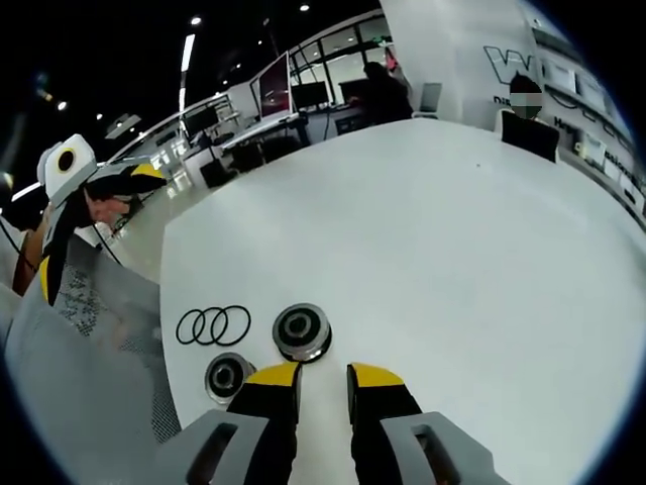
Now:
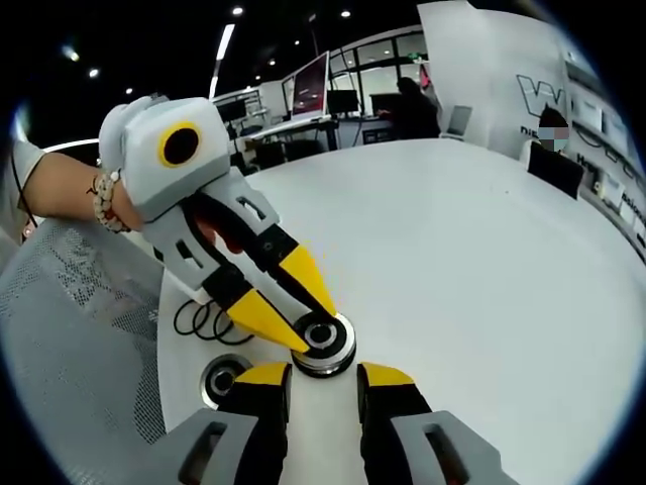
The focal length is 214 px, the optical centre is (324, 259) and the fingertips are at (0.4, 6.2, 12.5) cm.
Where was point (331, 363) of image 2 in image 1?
[309, 350]
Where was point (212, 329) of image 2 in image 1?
[210, 335]
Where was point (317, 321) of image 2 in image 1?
[295, 313]
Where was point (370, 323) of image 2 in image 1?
[346, 314]
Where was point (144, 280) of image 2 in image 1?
[142, 300]
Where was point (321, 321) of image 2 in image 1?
[298, 313]
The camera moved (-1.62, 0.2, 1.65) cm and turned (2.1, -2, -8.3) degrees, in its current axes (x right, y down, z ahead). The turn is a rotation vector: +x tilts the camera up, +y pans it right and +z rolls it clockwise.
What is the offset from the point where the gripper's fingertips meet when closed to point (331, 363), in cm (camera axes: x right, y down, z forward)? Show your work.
Same point in image 1: (309, 350)
Lens distortion: too large to triangulate
Estimated depth ≈ 11.1 cm
Right of the camera ≈ 0.4 cm
Down from the camera ≈ 5.9 cm
Offset = (right, down, depth) − fingertips = (0.4, 5.9, 11.1) − (0.4, 6.2, 12.5) = (0.0, -0.3, -1.4) cm
Between the fingers? yes
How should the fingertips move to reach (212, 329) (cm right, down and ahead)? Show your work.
Same point in image 1: (210, 335)
Lens distortion: too large to triangulate
Estimated depth ≈ 15.8 cm
Right of the camera ≈ -9.6 cm
Down from the camera ≈ 6.0 cm
Offset = (right, down, depth) − fingertips = (-9.6, 6.0, 15.8) − (0.4, 6.2, 12.5) = (-10.0, -0.2, 3.3) cm
Between the fingers? no
